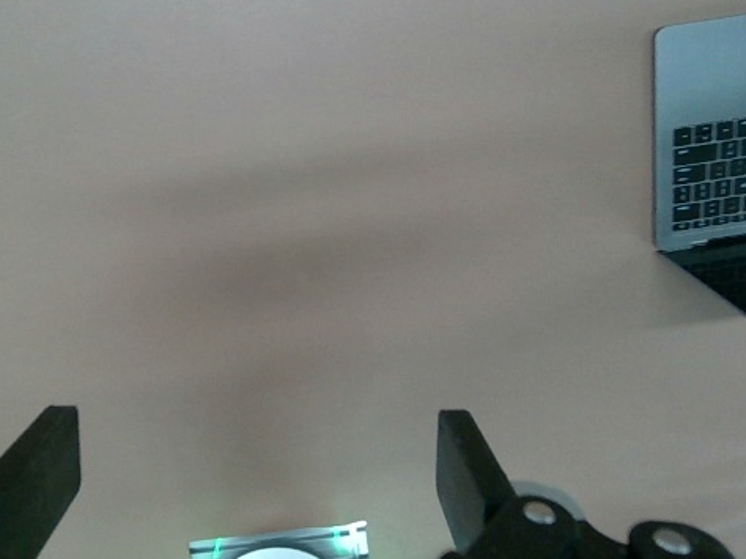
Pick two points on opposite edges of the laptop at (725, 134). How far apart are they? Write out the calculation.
Real size ≈ 24.1 cm
Edge pixels: (725, 18), (725, 298)
Size in the image = 298 − 18 = 280 px
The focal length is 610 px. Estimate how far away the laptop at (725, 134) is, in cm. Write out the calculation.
Depth = focal length × real size / size in the image = 610 × 24.1 / 280 = 52.5 cm
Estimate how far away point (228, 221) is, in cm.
56.1
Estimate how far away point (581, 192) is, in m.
0.564
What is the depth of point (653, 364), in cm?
60.9
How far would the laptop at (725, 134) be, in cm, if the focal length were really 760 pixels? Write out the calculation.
Depth = focal length × real size / size in the image = 760 × 24.1 / 280 = 65.4 cm
